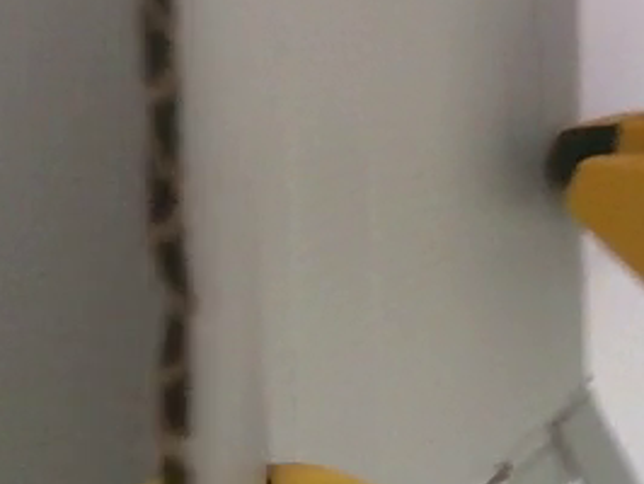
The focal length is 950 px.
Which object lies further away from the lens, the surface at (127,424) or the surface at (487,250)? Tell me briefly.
The surface at (487,250).
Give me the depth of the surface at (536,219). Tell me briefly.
Looks like 0.288 meters.
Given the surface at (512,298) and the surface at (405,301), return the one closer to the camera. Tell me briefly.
The surface at (405,301) is in front.
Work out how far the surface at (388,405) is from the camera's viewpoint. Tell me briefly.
Roughly 0.217 meters from the viewpoint.
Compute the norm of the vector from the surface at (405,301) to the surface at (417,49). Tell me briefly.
About 0.059 meters, straight-line.
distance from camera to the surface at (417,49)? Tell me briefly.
The depth is 0.224 meters.
